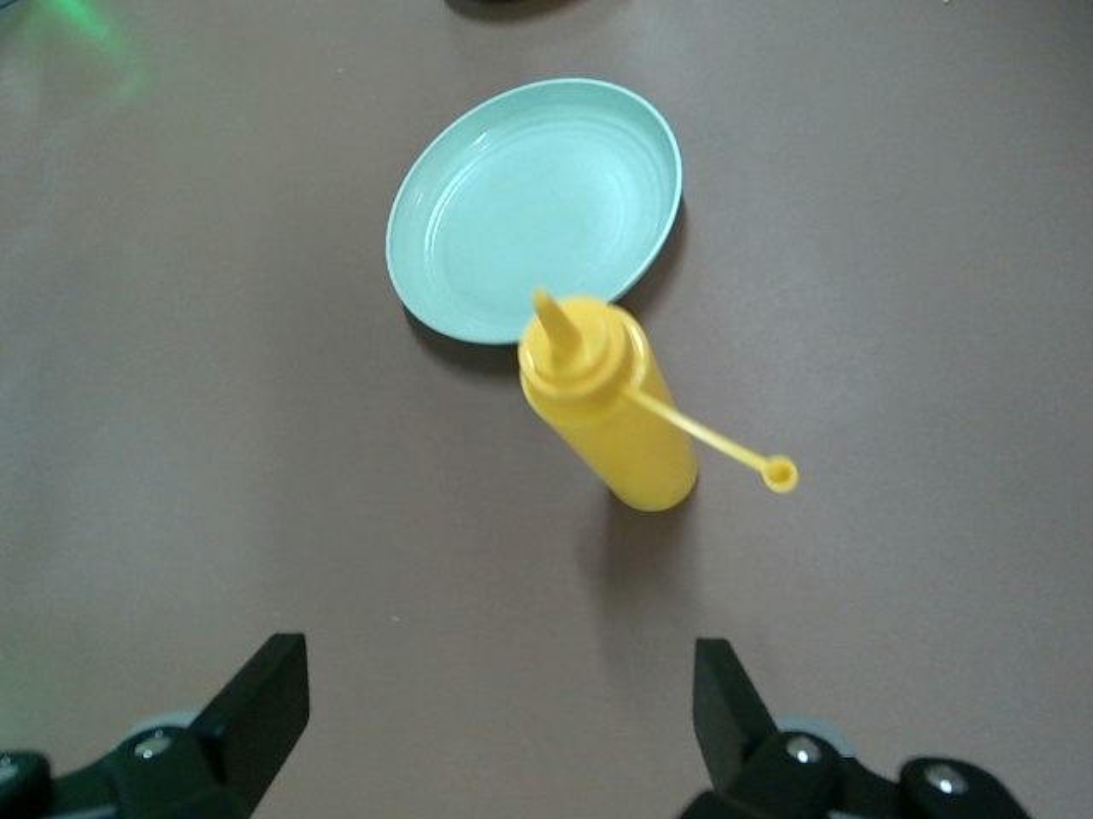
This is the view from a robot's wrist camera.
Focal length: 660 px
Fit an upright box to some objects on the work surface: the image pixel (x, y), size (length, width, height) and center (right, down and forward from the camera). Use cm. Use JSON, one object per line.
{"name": "yellow squeeze bottle", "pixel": [584, 362], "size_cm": [4.3, 4.0, 16.0], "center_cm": [3.4, 0.8, 27.9]}

